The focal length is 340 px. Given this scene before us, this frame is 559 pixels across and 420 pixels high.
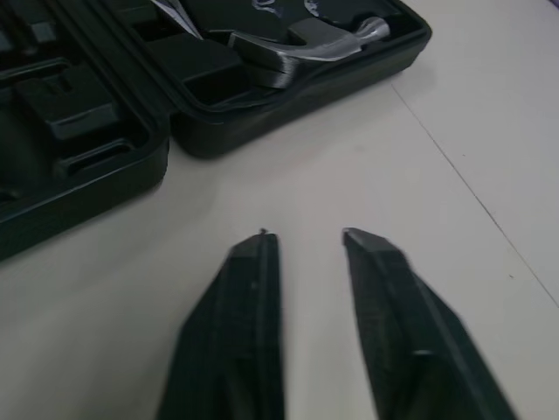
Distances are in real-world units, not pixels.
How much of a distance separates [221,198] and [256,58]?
0.084 meters

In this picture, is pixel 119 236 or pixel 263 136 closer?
pixel 119 236

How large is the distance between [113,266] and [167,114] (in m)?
0.067

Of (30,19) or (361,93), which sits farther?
(361,93)

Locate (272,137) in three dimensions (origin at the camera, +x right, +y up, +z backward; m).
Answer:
(-0.004, 0.041, -0.191)

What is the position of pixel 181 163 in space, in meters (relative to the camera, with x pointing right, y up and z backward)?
(-0.048, 0.024, -0.168)

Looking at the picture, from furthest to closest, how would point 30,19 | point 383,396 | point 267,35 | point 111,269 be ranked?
1. point 267,35
2. point 30,19
3. point 111,269
4. point 383,396

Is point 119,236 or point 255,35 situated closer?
point 119,236

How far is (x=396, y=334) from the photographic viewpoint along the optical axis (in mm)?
62

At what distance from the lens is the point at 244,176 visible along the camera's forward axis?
0.570 ft

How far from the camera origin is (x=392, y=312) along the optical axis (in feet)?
0.207

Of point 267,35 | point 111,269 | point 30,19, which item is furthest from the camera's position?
point 267,35

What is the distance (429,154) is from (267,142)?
0.108 metres

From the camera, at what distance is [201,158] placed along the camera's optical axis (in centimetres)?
17.2

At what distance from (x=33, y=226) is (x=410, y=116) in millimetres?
223

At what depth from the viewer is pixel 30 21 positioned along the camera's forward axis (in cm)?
16.2

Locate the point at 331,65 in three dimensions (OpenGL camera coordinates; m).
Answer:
(0.030, 0.084, -0.197)

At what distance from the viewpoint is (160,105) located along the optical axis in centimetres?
14.9

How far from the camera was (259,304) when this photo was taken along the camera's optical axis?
6.5 centimetres

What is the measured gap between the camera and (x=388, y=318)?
65mm

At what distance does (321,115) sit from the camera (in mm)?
212

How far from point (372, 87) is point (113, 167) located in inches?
7.30

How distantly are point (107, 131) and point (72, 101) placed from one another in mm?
20
